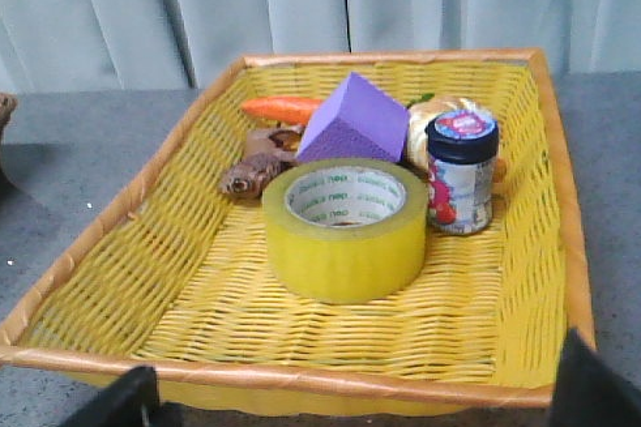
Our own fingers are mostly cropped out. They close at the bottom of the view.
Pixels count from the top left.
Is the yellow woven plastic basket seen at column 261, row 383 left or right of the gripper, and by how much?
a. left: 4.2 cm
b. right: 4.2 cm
a
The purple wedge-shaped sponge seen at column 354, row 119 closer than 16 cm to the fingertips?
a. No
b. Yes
a
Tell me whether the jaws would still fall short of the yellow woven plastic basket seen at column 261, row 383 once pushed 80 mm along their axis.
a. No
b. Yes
b
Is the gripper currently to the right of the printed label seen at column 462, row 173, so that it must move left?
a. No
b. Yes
a
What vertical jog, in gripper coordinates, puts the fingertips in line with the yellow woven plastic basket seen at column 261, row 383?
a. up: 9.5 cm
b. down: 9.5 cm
b
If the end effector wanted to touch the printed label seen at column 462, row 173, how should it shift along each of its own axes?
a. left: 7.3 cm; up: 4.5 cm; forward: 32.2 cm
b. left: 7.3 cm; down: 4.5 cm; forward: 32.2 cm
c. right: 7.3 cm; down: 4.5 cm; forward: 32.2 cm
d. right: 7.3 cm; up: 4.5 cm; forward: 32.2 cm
c
